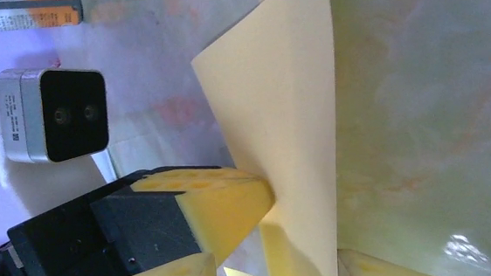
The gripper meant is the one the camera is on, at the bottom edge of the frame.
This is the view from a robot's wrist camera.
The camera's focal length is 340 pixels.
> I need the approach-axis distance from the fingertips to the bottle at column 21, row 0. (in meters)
about 0.28 m
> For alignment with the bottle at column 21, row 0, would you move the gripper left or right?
left
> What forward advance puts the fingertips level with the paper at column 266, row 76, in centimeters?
about 7 cm
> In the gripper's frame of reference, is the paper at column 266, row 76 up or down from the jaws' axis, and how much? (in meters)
up 0.04 m
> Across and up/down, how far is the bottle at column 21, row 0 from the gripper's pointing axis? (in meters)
left 0.24 m, up 0.05 m
